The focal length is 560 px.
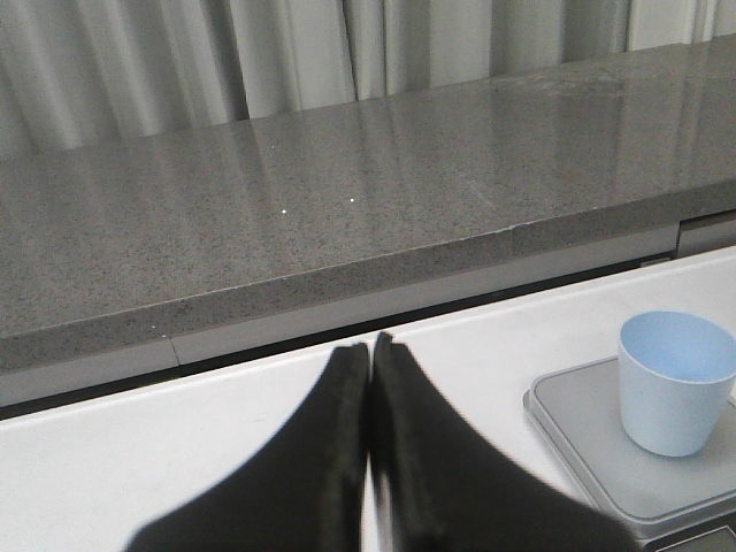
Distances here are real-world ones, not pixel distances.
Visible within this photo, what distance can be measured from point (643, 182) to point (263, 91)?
28.84 inches

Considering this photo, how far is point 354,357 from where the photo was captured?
0.115 meters

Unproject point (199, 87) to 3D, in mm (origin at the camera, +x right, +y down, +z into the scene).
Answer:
(-326, -312, 1090)

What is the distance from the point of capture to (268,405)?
54.3cm

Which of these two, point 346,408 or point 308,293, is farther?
point 308,293

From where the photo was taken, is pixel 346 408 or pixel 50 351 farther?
pixel 50 351

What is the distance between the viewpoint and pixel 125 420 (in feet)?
1.799

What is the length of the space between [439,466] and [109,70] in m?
1.142

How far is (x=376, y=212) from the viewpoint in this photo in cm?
67.0

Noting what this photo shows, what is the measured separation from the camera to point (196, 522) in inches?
2.39

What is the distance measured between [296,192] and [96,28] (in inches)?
21.91

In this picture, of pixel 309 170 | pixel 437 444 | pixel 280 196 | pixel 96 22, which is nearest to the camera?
pixel 437 444

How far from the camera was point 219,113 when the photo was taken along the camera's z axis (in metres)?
1.111

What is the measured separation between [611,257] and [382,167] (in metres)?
0.321

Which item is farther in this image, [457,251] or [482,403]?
[457,251]

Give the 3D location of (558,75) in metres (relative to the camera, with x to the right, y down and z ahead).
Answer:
(0.377, -0.349, 1.130)

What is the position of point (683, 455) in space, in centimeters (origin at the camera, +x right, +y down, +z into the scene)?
(22.3, 14.6, 40.3)

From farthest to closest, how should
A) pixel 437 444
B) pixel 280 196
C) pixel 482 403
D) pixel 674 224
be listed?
pixel 280 196 → pixel 674 224 → pixel 482 403 → pixel 437 444

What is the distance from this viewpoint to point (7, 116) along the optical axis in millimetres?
1039

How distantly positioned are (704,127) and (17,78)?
1.129m

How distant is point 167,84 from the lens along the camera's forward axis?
1085 millimetres

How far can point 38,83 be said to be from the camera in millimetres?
1017

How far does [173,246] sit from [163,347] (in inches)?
5.08
